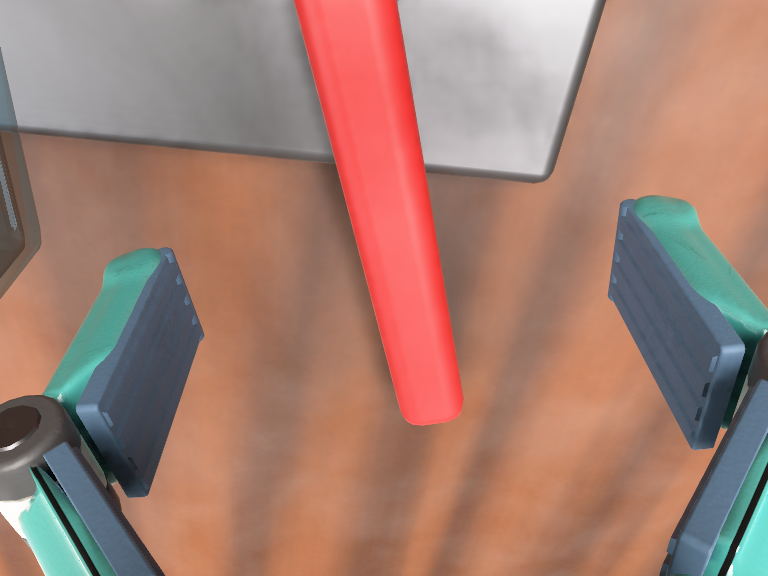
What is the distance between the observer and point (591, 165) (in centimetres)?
18.2

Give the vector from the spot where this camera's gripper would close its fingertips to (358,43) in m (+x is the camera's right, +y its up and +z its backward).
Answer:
(-0.009, 0.050, -0.002)

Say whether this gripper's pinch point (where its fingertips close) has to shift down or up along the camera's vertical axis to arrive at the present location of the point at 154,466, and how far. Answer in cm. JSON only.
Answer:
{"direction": "down", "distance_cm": 3.4}

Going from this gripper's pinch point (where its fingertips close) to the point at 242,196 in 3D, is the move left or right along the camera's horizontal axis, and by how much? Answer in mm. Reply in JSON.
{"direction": "left", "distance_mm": 44}

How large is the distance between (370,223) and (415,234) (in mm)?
12

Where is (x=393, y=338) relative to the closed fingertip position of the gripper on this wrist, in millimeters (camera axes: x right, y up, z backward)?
(0, -18, -55)

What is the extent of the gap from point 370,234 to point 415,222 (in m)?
0.012

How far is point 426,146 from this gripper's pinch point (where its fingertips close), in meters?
0.049

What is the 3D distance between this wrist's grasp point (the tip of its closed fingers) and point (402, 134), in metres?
0.037

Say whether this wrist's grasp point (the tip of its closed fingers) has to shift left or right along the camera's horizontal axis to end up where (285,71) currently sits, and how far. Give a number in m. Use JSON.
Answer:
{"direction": "left", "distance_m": 0.027}

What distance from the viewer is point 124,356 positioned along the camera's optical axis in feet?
0.356

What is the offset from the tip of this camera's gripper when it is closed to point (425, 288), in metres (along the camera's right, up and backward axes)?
(0.009, -0.003, -0.043)

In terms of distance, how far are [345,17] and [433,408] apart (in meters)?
0.124

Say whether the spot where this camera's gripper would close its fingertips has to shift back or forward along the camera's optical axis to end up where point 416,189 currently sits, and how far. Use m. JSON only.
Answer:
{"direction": "forward", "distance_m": 0.025}

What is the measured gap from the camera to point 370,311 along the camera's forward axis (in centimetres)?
21.2

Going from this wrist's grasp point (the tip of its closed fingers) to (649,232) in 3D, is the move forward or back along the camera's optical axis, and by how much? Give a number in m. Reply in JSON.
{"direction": "back", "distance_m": 0.018}

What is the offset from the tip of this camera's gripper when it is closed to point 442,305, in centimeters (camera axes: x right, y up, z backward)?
(1.4, -0.8, -5.0)

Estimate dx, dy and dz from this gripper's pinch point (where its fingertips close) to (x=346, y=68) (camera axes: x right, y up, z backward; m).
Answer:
(-0.011, 0.046, -0.005)

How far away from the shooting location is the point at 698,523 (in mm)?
73

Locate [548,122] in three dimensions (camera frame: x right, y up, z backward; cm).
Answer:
(4.2, 4.3, -16.6)
